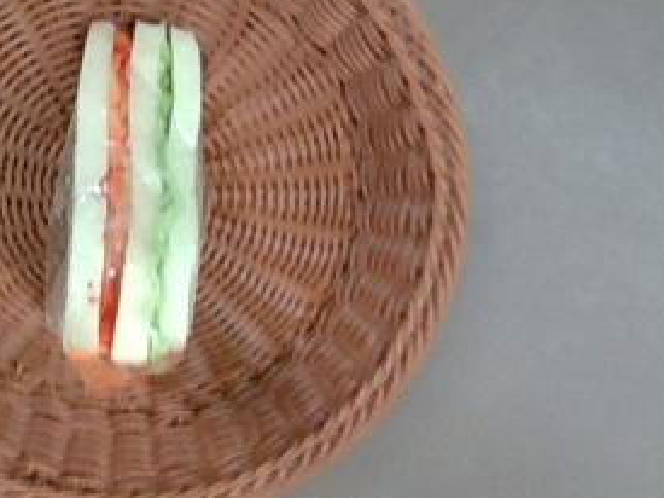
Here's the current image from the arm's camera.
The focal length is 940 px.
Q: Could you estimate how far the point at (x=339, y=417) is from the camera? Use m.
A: Approximately 0.421 m
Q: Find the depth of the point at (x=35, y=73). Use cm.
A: Approximately 40.0 cm
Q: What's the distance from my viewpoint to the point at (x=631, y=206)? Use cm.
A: Approximately 47.7 cm
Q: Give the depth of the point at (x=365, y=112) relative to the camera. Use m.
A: Approximately 0.424 m
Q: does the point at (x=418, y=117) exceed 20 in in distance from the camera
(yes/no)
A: No
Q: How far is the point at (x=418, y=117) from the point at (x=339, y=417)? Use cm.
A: Approximately 13.5 cm
